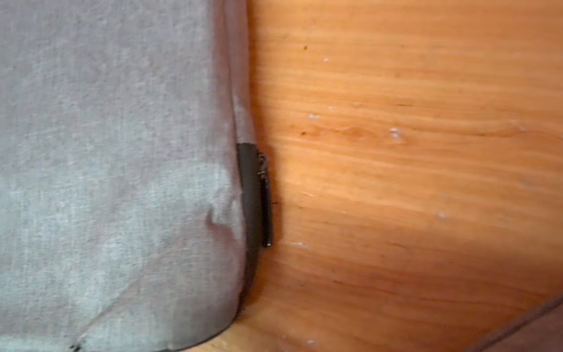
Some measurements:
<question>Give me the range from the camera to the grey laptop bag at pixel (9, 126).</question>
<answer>0.139 m</answer>
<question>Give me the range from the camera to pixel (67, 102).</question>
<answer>0.138 m</answer>
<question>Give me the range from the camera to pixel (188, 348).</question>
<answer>0.120 m</answer>
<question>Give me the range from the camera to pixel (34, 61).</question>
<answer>0.145 m</answer>
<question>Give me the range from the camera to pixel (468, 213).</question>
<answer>0.131 m</answer>
